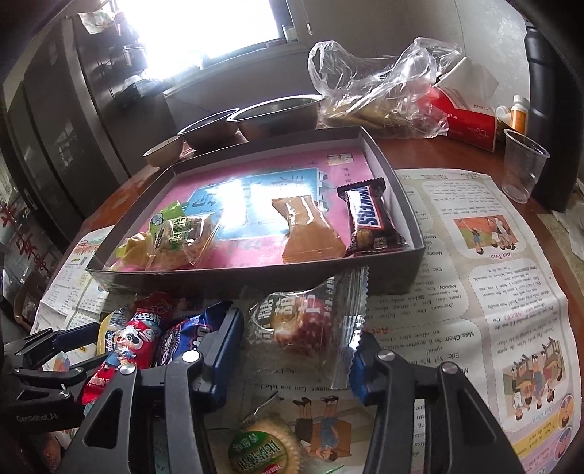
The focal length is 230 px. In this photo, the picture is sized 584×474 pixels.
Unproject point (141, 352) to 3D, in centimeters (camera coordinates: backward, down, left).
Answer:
(-10.3, 5.8, 8.8)

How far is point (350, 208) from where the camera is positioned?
15.4 centimetres

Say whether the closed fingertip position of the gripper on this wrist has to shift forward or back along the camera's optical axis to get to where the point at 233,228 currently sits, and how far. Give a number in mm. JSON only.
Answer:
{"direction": "forward", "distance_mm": 70}

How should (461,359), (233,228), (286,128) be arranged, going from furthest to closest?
1. (286,128)
2. (233,228)
3. (461,359)

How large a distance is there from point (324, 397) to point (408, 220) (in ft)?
0.384

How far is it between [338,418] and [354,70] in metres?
0.440

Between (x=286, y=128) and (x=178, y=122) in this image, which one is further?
(x=178, y=122)

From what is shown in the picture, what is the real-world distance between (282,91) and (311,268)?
1.306 meters

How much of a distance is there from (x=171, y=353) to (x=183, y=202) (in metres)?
0.216

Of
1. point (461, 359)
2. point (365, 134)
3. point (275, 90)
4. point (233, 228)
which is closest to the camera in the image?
point (461, 359)

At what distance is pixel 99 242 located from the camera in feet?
0.991

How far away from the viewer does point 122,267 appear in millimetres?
170

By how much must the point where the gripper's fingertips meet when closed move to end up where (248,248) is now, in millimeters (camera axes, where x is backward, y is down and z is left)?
(-47, -42, 34)

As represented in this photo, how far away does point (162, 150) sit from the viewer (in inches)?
16.62

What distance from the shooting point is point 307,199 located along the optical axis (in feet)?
0.545

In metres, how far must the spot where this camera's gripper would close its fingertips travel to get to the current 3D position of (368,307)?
0.048

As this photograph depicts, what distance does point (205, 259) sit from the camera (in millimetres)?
160

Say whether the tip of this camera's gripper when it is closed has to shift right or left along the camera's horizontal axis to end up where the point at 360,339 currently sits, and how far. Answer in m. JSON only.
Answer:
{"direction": "right", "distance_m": 0.027}

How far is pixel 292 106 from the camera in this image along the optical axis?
0.374m

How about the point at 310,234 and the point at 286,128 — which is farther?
the point at 286,128

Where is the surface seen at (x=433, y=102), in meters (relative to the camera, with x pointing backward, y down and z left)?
(-0.260, -0.266, -0.250)

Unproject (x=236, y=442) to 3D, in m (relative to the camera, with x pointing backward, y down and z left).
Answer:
(-0.070, 0.082, 0.023)

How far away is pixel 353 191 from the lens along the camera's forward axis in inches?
6.53

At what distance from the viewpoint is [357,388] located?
70 millimetres

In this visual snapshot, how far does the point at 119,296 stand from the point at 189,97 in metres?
1.354

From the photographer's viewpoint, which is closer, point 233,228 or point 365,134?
point 233,228

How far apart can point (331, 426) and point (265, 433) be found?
3.6 centimetres
